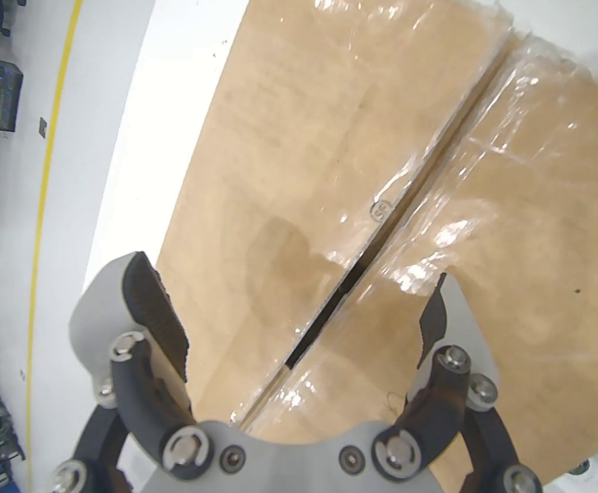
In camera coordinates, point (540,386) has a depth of 97 millimeters.
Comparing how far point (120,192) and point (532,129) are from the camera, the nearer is point (532,129).
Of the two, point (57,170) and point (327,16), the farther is point (57,170).
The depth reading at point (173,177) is 415 millimeters.
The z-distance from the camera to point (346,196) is 127 millimeters.
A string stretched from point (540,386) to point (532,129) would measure 93 millimeters.
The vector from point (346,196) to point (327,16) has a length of 78 millimeters.
